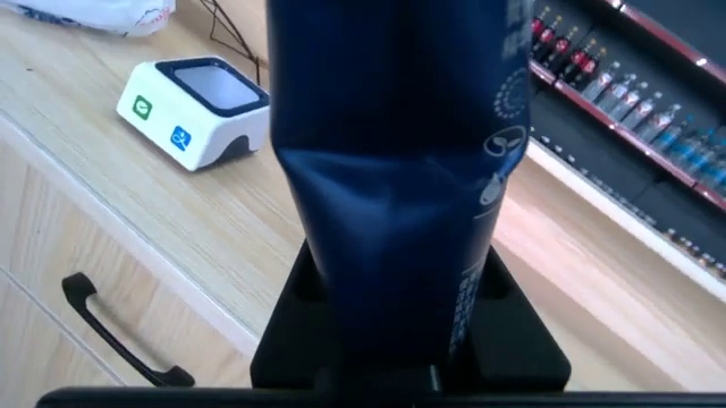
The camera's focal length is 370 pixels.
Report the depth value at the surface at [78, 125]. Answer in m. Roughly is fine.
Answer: Somewhere near 0.30 m.
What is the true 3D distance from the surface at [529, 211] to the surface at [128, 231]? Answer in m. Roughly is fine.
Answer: Just about 0.55 m.
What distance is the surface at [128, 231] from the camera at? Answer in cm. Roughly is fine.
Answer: Roughly 25 cm.
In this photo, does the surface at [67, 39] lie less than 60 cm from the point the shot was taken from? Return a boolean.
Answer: True
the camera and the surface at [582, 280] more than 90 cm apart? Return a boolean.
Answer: False
